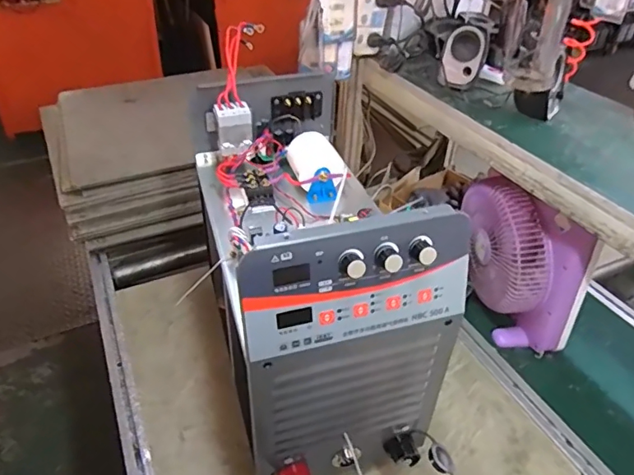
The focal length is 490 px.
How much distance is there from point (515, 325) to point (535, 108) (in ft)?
1.409

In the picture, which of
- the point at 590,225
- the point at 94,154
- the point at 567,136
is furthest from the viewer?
the point at 94,154

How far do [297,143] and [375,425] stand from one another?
44.5 centimetres

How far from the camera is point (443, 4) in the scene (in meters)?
1.100

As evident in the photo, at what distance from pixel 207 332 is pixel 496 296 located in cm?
55.6

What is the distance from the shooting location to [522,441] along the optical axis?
33.34 inches

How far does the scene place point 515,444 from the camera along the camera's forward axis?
2.763 feet

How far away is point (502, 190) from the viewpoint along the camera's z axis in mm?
922

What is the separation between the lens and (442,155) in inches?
57.28

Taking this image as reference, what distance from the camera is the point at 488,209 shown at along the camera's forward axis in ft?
3.158

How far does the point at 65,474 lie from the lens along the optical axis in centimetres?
158.1

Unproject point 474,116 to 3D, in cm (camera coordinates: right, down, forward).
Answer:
(27.9, -21.7, 88.5)

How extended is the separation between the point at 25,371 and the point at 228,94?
1616 millimetres

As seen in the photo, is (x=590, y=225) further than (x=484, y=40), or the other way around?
(x=484, y=40)

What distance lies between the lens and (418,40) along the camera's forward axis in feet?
3.583

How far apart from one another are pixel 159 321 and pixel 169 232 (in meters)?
0.302

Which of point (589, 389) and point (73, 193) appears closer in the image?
point (589, 389)

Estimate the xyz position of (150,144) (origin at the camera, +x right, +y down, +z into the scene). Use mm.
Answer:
(-429, -241, 1233)

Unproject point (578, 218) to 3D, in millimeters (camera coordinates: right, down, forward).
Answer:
(377, -30, 737)

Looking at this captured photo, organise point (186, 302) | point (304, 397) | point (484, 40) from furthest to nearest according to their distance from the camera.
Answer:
point (186, 302) → point (484, 40) → point (304, 397)

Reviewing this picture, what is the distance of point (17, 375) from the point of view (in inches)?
72.21

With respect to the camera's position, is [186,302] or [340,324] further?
[186,302]

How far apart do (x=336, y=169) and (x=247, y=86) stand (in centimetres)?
21.6
